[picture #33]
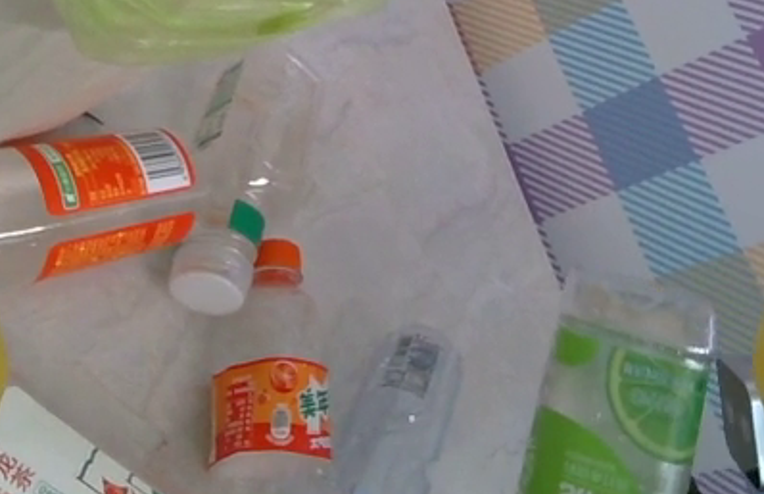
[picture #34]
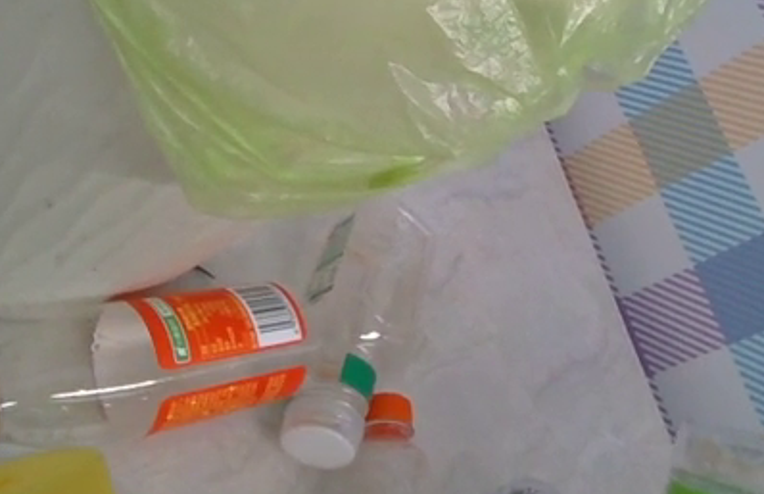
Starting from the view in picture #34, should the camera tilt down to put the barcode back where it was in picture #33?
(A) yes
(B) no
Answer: A
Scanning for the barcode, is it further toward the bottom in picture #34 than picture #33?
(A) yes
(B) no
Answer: A
